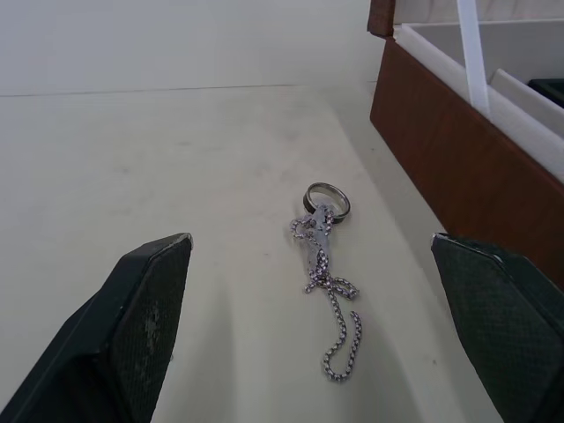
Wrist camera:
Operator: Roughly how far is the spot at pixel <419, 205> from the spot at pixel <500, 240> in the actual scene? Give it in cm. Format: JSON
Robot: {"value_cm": 5.1}
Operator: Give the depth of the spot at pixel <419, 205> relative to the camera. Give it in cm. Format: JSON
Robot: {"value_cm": 17.3}
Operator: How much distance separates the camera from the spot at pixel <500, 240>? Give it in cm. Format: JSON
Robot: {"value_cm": 12.5}
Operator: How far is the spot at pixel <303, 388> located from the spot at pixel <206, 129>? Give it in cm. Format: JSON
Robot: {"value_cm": 16.1}
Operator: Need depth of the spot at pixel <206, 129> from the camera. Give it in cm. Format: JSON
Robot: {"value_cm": 21.7}
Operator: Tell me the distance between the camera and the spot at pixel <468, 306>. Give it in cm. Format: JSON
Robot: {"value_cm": 8.1}
